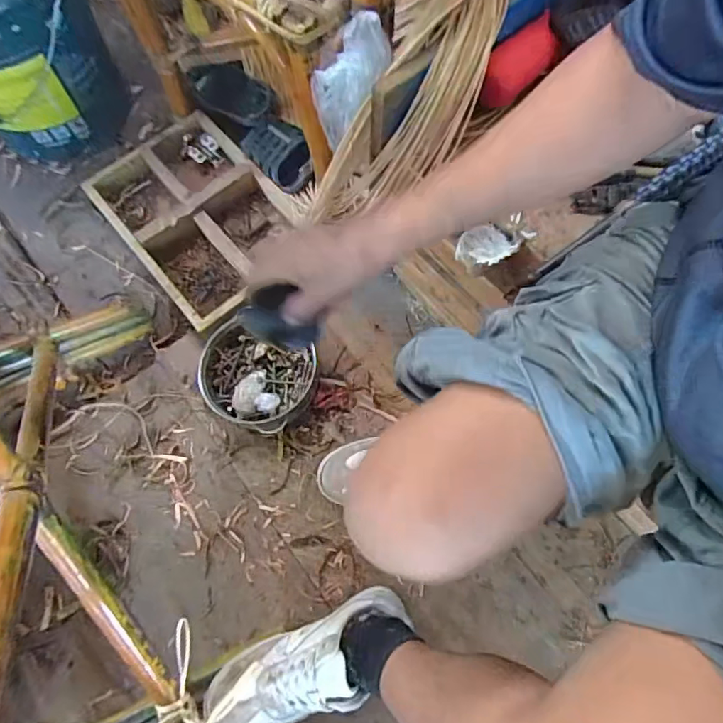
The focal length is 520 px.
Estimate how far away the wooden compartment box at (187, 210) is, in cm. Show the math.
Endpoints: (117, 158), (236, 306)
Actual size ≈ 32.4 cm
Size in pixels = √((236 - 117)² + (306 - 158)²) = 190 px
Distance = focal length · actual size / size in pixels = 520 · 32.4 / 190 = 88.7 cm
